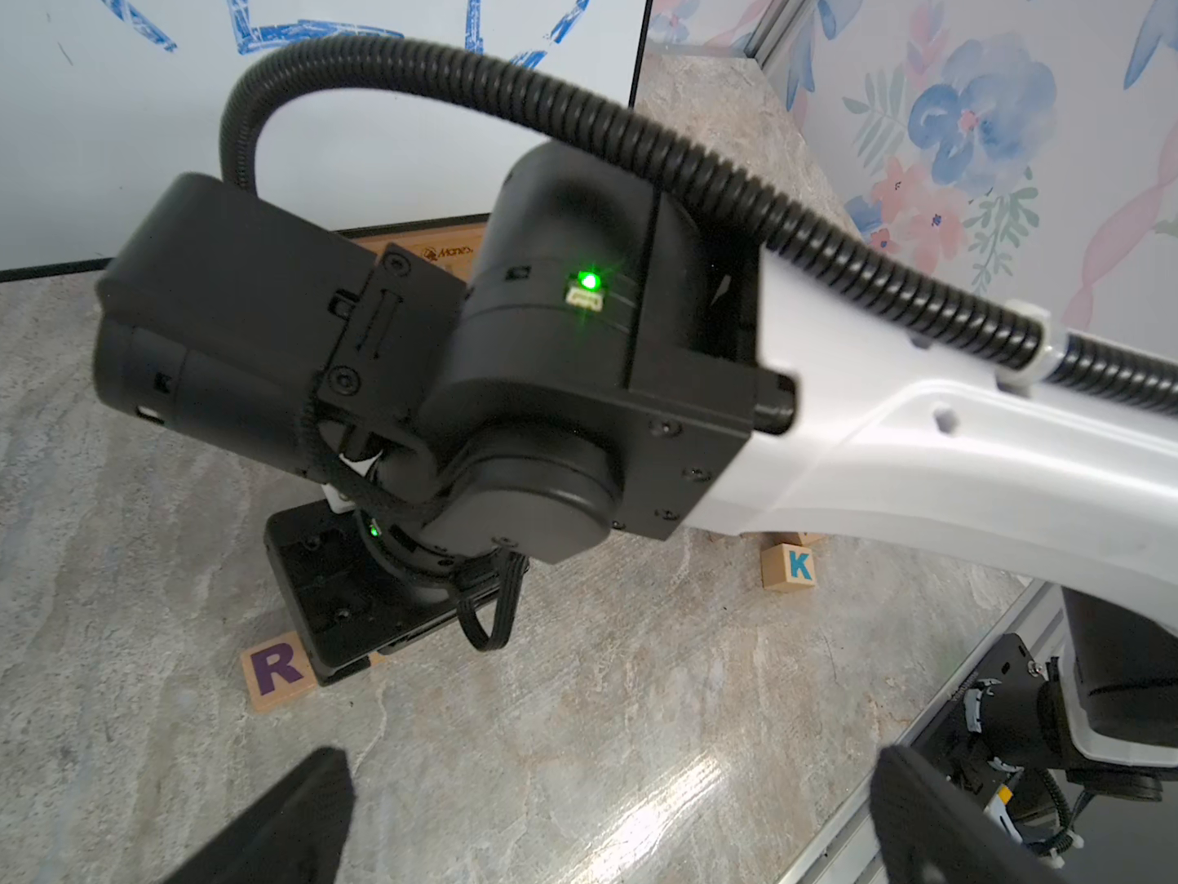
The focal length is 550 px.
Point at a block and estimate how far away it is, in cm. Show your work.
Pixel: (276, 666)
Endpoints: (264, 641), (288, 701)
Apparent span = √((288 - 264)² + (701 - 641)²) = 65 px
Physical span ≈ 3.0 cm
Depth = focal length · physical span / apparent span = 550 · 3.0 / 65 = 25.4 cm
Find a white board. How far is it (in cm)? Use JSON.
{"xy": [42, 77], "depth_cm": 23.3}
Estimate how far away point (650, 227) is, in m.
0.119
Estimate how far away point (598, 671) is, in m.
0.370
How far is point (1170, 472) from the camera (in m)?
0.119
